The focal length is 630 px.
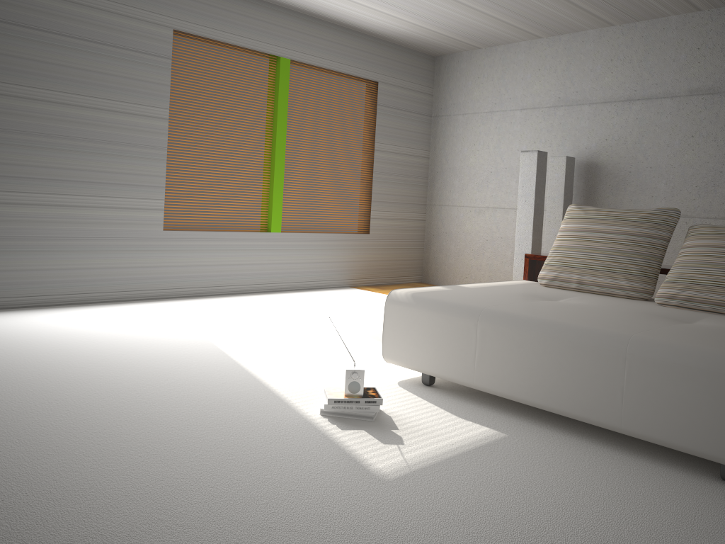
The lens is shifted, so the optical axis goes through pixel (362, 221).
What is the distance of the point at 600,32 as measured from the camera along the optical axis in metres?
6.96

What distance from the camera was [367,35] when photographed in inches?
305

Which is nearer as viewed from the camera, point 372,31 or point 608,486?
point 608,486

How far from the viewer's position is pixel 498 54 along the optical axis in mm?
7924

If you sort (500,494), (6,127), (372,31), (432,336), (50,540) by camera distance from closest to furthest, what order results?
(50,540)
(500,494)
(432,336)
(6,127)
(372,31)

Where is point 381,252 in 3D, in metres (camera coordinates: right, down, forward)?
(0.25, 0.40, 8.15)

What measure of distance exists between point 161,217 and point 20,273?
1302 mm

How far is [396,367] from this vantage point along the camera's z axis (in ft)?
13.0

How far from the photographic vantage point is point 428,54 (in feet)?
28.1

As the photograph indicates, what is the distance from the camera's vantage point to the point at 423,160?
861cm

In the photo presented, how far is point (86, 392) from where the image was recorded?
3122 millimetres

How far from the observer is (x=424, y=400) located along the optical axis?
3.32m

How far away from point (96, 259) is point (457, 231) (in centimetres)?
455

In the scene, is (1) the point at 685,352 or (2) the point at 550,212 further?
(2) the point at 550,212

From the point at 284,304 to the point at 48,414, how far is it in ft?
11.4

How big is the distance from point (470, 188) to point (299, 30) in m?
2.96

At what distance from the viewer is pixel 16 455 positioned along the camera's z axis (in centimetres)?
234

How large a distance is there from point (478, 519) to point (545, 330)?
113 cm

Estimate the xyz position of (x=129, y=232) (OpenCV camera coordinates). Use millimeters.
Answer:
(-2158, 100, 5806)

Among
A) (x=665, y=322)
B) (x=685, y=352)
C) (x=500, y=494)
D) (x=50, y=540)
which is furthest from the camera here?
(x=665, y=322)

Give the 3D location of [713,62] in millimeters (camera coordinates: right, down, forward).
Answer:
(3435, -1558, 6127)

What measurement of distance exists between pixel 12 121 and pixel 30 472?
12.2 feet

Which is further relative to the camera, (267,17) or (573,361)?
(267,17)
